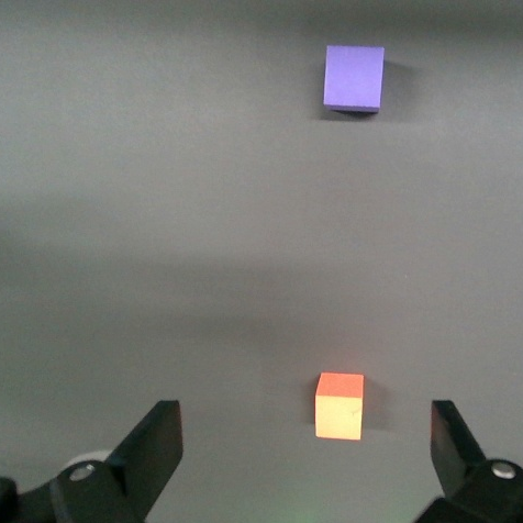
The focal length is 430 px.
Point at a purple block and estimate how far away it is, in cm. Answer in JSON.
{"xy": [353, 66], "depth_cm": 45.4}
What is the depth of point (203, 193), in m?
0.56
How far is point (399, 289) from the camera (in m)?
0.57
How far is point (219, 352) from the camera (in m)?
0.62
